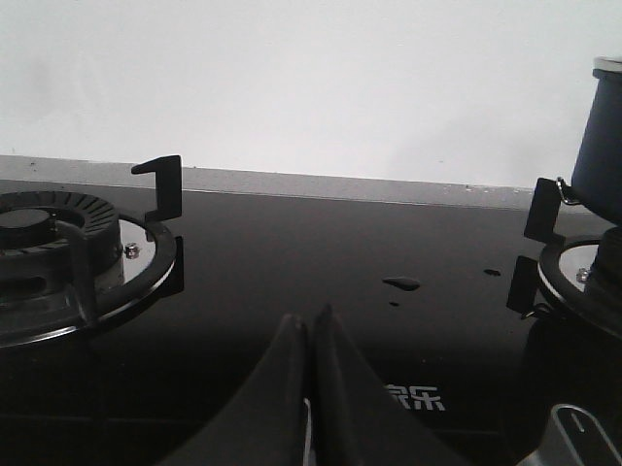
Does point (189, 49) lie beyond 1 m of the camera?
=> no
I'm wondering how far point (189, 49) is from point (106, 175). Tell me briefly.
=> Close to 0.158 m.
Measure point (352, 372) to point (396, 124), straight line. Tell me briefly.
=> Best guess: 0.492 m.
